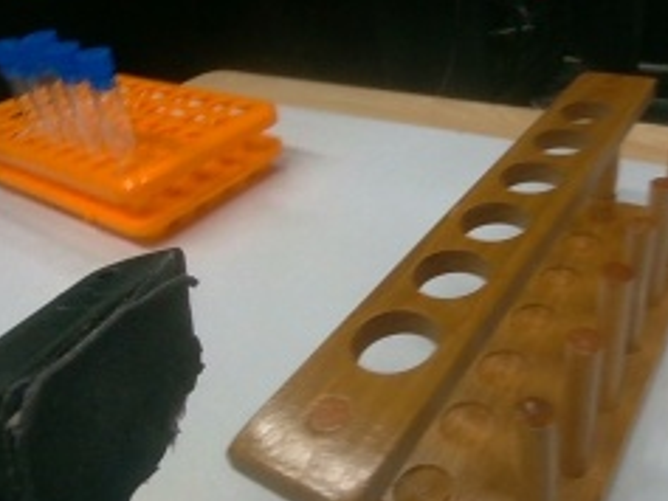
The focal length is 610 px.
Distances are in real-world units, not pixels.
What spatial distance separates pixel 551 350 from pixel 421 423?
116 mm

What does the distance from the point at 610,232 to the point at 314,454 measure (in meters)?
0.212

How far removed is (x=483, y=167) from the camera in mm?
395

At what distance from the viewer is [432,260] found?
0.184 m

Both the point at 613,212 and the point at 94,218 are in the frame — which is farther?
the point at 94,218

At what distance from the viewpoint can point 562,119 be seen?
242 millimetres

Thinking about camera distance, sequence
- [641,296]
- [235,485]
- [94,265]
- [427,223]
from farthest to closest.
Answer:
[94,265]
[427,223]
[235,485]
[641,296]

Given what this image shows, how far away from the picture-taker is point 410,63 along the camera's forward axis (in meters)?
1.591

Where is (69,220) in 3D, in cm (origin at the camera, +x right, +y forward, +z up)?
(-17.6, 44.5, 2.0)

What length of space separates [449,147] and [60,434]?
0.389 m

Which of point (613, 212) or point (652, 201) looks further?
point (613, 212)

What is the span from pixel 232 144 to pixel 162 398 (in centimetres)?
33.6

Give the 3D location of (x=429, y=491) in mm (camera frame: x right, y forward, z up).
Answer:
(31, 197, -78)

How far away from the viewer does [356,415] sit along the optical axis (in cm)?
14.0

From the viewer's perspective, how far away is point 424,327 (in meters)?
0.163

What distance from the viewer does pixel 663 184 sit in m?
0.211

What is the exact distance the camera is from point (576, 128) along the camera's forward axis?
232 mm

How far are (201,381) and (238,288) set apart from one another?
6.5 centimetres

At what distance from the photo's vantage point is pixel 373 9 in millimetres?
1570

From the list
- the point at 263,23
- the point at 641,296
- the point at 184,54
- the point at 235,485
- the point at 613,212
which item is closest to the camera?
the point at 641,296

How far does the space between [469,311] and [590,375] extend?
0.039 m

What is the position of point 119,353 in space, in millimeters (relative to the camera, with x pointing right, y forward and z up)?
(-24, 74, -12)
